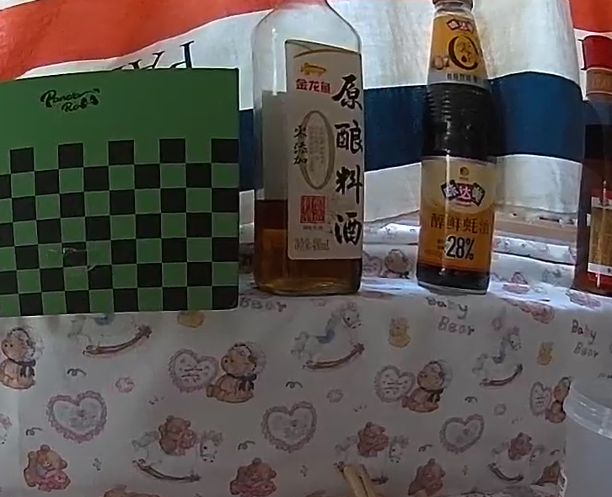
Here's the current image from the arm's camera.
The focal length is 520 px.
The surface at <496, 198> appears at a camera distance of 387 mm.
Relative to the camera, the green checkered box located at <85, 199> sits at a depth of 251 mm.
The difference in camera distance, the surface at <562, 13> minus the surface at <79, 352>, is 81 mm.
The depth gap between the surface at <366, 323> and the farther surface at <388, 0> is 60 mm.
